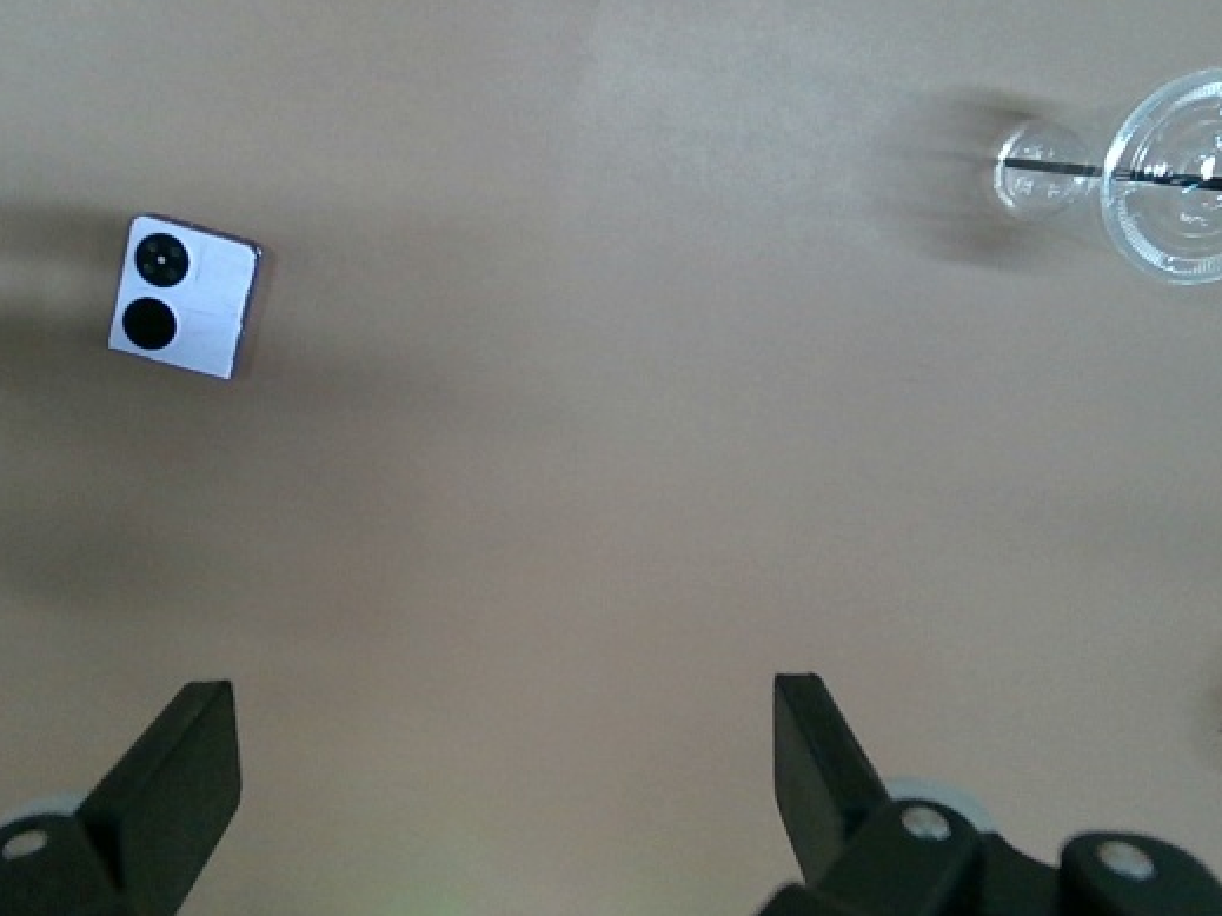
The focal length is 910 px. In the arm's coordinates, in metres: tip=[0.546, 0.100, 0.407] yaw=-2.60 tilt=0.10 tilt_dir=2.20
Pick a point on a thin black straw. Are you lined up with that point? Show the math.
Thin black straw: pixel (1133, 177)
Going straight down, the gripper lands at: (535, 312)
Offset right in the image ≈ 0.279 m
Offset up in the image ≈ 0.082 m
Image right, in the arm's axes = (cos(yaw), sin(yaw)) = (cos(-2.60), sin(-2.60)) = (-0.857, -0.516)
Image up, in the arm's axes = (-sin(yaw), cos(yaw)) = (0.516, -0.857)
Move = offset right · image right + offset up · image up = 0.279 · (-0.857, -0.516) + 0.082 · (0.516, -0.857) = (-0.197, -0.214) m
Goal = tip + move = (0.546, 0.100) + (-0.197, -0.214) = (0.349, -0.114) m
Distance to move = √((-0.197)² + (-0.214)²) = 0.291 m
Lined up (within 0.02 m)? 0.291 ≥ 0.02, so no
